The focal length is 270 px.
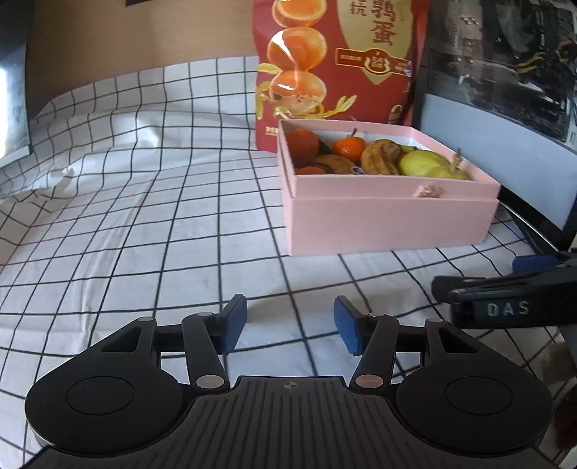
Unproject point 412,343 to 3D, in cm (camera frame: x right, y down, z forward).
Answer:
(4.5, 3.9, 8.5)

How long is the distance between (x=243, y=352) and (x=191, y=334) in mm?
70

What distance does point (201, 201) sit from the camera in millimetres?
286

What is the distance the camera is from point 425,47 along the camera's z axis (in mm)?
343

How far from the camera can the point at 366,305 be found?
17.2 cm

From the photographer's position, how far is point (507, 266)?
0.20m

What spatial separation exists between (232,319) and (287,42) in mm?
364

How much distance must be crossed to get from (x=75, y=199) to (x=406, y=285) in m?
0.43

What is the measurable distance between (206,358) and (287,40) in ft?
1.27

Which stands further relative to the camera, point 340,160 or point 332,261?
point 340,160

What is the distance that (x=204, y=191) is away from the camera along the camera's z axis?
1.002ft

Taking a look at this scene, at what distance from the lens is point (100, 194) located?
0.31 m

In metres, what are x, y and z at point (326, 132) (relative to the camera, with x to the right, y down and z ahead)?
(0.050, -0.140, 0.338)

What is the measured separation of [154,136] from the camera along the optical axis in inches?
13.77

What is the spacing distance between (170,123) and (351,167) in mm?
285

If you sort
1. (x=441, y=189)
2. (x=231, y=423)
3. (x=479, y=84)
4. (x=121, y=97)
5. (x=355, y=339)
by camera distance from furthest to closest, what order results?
1. (x=121, y=97)
2. (x=479, y=84)
3. (x=441, y=189)
4. (x=355, y=339)
5. (x=231, y=423)

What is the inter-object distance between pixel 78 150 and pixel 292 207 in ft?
1.34

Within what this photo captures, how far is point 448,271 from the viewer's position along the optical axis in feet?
0.64

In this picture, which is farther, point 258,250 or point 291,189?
point 258,250

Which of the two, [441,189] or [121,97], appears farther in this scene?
[121,97]

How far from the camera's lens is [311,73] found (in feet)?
1.06

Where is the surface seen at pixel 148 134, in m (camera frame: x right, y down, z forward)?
(-0.213, -0.156, 0.349)

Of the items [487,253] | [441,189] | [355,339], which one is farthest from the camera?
[487,253]
